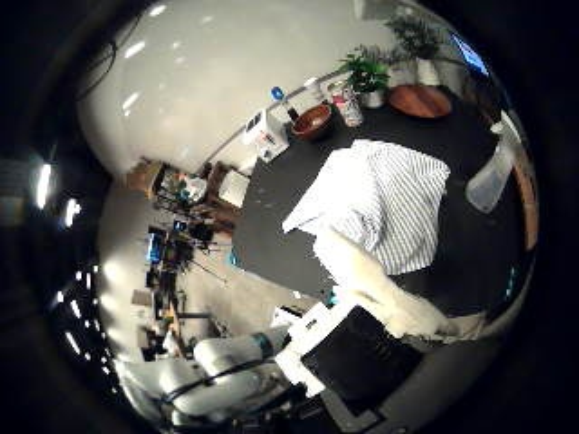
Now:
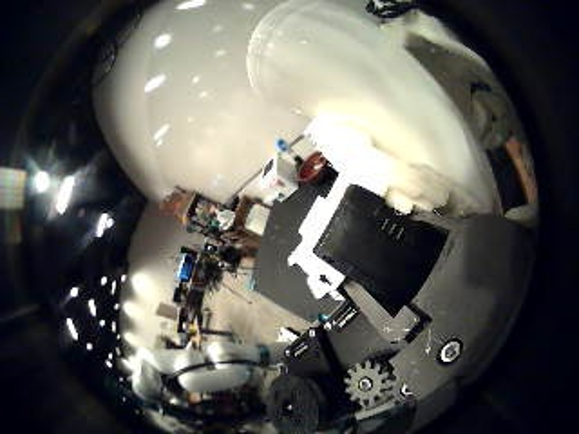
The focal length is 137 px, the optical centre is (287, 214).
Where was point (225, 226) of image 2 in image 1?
[195, 198]
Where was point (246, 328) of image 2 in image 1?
[224, 308]
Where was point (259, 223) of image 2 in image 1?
[234, 192]
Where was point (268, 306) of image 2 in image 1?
[246, 284]
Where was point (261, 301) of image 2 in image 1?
[238, 278]
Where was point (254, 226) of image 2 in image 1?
[228, 196]
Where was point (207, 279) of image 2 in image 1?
[178, 259]
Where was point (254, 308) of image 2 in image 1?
[230, 287]
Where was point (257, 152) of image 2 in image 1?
[239, 108]
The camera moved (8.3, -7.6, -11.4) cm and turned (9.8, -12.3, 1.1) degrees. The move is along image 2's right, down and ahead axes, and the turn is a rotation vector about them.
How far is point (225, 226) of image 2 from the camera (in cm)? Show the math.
Match in image 1: (195, 198)
Lens distortion: too large to triangulate
Estimated depth ≈ 154.9 cm
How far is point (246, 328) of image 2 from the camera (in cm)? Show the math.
Match in image 1: (224, 308)
Lens distortion: too large to triangulate
Estimated depth ≈ 173.6 cm
